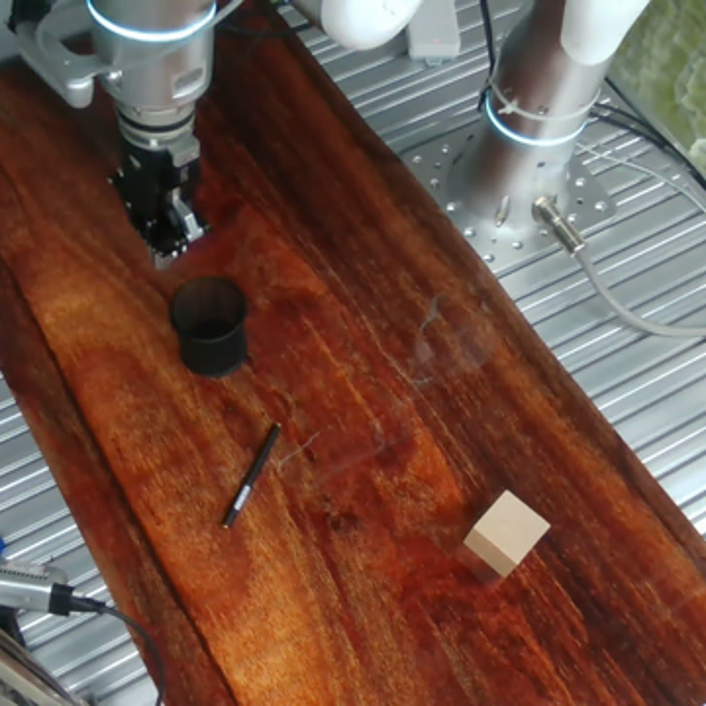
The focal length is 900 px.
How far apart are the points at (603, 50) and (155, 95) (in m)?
0.500
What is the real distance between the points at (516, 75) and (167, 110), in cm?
45.2
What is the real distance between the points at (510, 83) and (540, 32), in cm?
8.2
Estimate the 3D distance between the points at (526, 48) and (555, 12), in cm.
7.2
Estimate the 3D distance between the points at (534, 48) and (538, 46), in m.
0.007
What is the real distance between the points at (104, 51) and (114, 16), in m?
0.043
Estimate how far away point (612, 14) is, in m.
0.904
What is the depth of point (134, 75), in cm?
72.6
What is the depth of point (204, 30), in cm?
72.1
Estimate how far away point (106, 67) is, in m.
0.736
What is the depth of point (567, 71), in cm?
97.6
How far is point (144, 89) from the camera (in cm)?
73.6
